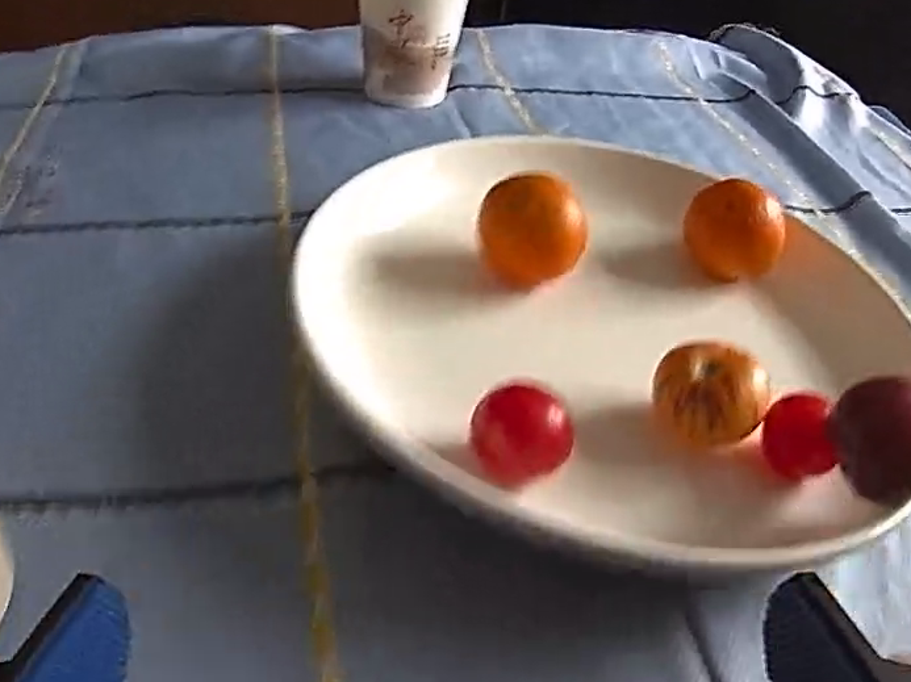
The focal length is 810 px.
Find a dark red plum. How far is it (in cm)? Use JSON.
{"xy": [889, 438], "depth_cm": 21.9}
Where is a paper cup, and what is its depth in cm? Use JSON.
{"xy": [414, 30], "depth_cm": 45.8}
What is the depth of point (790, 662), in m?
0.099
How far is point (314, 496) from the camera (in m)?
0.250
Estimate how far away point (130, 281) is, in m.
0.326
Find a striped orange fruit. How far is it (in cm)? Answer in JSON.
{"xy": [709, 393], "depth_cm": 25.9}
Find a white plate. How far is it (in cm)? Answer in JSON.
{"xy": [366, 337], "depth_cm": 29.0}
